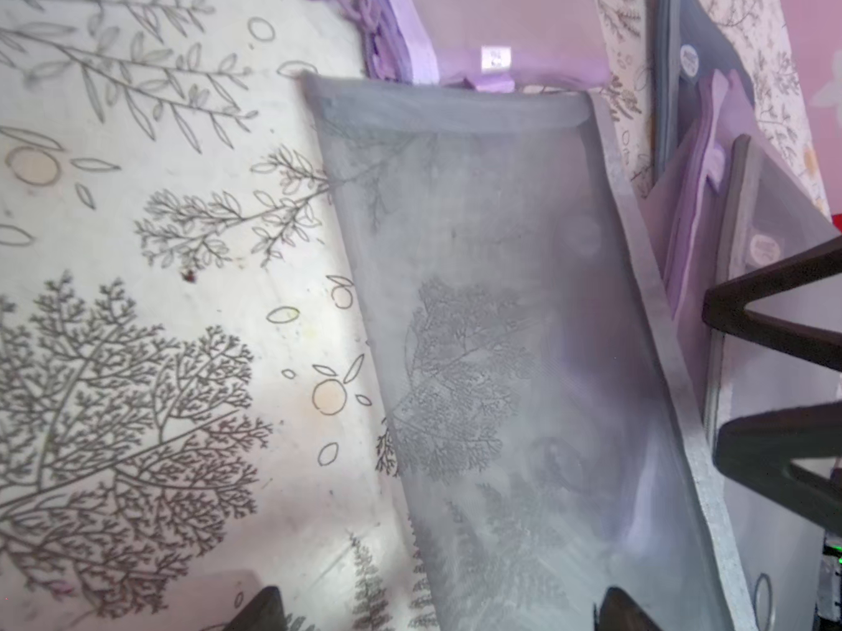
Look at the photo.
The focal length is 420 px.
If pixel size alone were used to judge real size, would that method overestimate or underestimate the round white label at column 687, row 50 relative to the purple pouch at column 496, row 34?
Underestimate.
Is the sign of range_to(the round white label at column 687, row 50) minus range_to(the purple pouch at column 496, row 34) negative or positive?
Positive.
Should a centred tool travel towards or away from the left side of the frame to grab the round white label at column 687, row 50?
Away from.
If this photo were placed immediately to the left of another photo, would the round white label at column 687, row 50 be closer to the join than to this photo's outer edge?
Yes.
